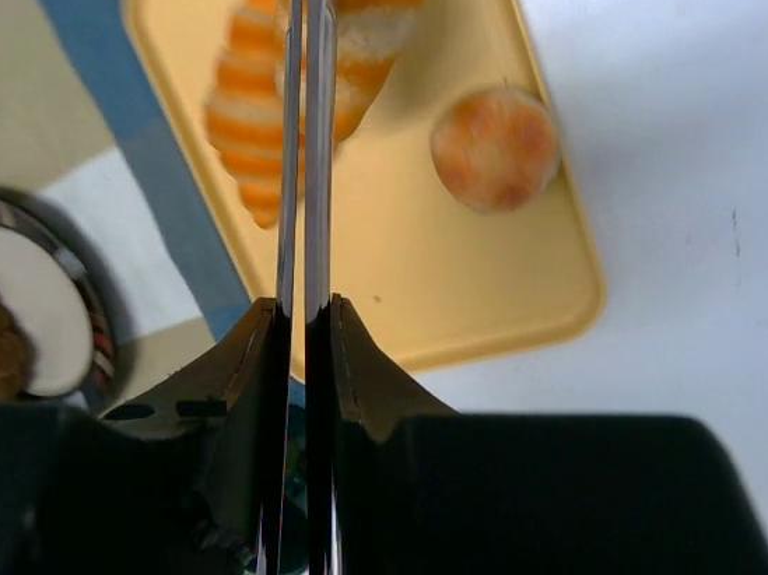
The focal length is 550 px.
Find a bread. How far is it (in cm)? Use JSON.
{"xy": [493, 144], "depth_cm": 28.3}
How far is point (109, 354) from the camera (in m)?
0.428
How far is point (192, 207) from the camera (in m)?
0.386
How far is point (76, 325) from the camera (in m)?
0.448
